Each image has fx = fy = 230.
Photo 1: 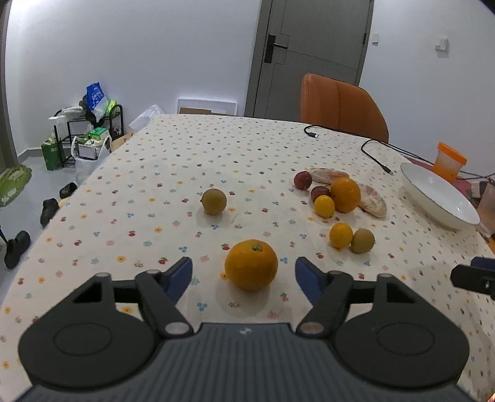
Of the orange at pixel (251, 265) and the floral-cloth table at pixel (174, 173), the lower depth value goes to the orange.
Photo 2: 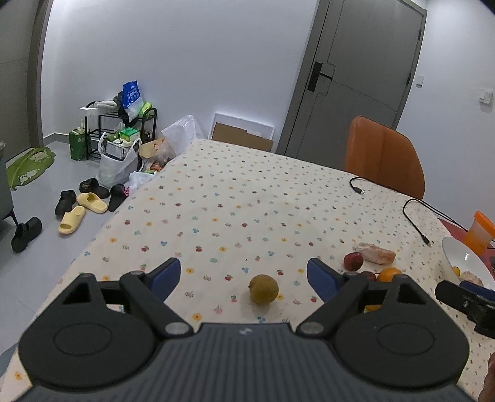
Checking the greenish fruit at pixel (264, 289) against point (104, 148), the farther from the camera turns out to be point (104, 148).
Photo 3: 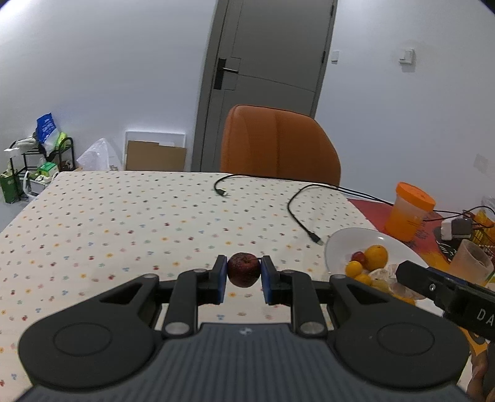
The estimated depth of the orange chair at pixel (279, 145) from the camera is 732 millimetres.
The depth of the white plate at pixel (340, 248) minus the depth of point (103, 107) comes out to -1033 millimetres.
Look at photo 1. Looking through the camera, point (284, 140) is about 471 millimetres away.
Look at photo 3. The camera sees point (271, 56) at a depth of 1410 millimetres.
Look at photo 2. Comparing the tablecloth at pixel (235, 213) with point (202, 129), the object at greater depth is point (202, 129).
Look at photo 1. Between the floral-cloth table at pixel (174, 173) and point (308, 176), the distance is 182 millimetres.
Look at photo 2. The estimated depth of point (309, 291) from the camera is 227 millimetres.
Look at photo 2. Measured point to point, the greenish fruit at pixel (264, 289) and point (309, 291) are 63 millimetres apart.
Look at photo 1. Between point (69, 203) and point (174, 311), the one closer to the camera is point (174, 311).
